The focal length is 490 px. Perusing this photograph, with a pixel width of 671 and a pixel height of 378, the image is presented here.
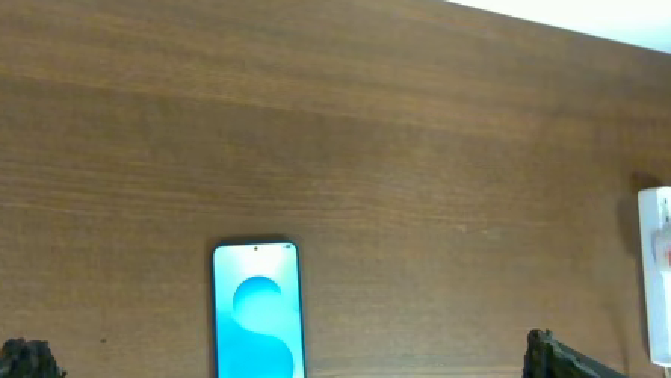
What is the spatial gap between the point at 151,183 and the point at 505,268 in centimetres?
36.6

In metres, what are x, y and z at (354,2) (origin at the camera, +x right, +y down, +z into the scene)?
(0.018, -0.189, 0.502)

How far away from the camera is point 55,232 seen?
13.97 inches

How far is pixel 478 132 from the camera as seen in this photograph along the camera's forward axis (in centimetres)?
54.2

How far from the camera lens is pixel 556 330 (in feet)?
1.788

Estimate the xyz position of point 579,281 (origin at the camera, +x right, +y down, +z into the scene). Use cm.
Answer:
(27.1, 10.4, 57.0)

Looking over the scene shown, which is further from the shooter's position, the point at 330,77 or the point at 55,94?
the point at 330,77

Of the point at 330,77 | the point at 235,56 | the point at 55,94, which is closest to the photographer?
the point at 55,94

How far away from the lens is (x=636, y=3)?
573 millimetres

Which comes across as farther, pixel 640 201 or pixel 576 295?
pixel 640 201

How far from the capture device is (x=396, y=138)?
49.7 cm

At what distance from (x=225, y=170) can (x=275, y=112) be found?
0.237ft

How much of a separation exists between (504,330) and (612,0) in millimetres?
379

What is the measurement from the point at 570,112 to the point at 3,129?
0.589m

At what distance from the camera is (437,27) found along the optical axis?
21.33 inches

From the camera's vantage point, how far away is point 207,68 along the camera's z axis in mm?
426

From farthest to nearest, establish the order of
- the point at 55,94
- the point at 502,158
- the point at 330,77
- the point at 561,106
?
the point at 561,106 → the point at 502,158 → the point at 330,77 → the point at 55,94

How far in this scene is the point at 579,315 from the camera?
56.1 cm

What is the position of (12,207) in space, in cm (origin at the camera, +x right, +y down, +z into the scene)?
(-24.1, 1.4, 34.5)

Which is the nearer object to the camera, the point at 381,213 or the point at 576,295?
the point at 381,213

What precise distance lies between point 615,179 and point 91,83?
1.940ft

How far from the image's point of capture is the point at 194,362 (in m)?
0.383
